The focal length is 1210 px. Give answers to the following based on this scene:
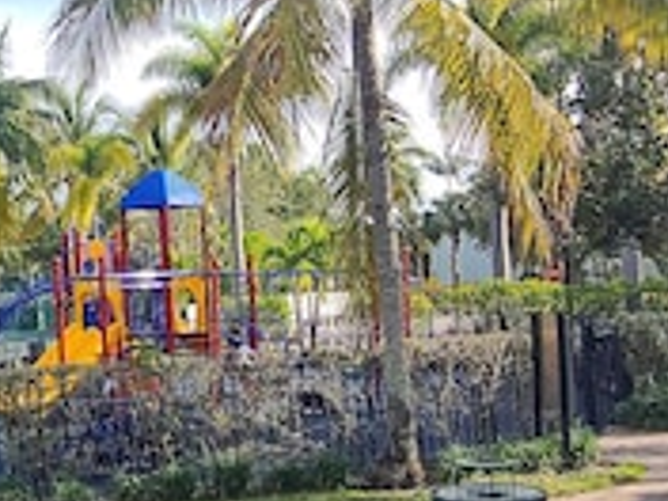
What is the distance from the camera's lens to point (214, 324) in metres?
15.9

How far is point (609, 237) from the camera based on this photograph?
2007cm

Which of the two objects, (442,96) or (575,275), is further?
(575,275)

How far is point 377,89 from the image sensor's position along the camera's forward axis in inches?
423

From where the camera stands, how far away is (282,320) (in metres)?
22.7

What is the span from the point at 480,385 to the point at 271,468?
2.89 metres

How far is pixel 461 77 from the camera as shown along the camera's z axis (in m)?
10.4

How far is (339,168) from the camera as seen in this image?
11.5 meters

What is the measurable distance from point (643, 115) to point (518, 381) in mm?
5967

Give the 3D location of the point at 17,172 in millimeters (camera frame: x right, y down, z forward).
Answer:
(-3460, -856, 12900)

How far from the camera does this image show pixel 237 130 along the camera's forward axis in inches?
393

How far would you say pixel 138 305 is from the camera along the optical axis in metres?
21.7

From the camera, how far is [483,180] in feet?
68.0

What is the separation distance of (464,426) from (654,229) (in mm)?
7344

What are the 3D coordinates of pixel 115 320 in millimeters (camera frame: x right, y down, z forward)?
(-3121, 997, 17006)

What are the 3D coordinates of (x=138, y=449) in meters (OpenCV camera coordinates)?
(-1.80, 1.83, 10.97)

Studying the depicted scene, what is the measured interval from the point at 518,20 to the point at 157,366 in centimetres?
853

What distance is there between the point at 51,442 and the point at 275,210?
40989 mm

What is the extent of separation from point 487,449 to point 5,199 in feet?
17.7
